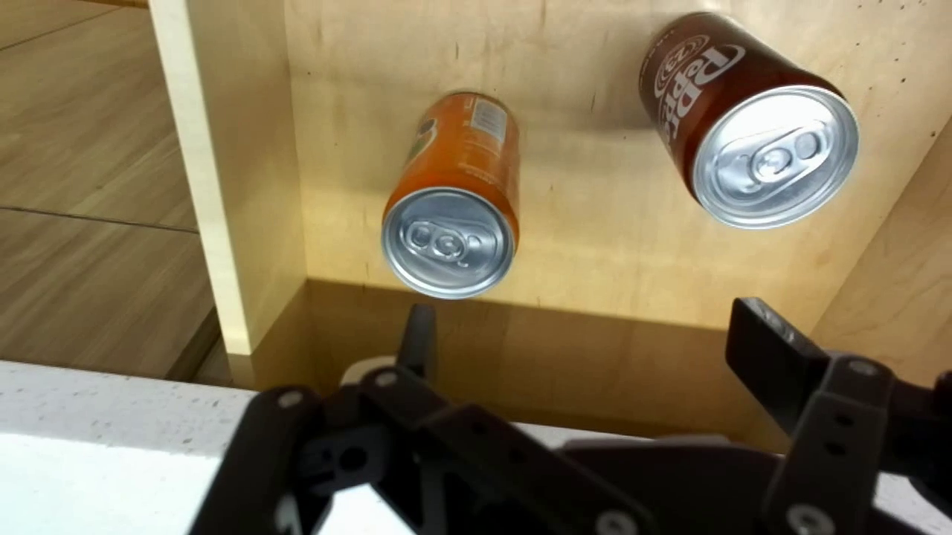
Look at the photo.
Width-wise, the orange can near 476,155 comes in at 0.051 metres.
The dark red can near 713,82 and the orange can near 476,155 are 0.092 metres apart.
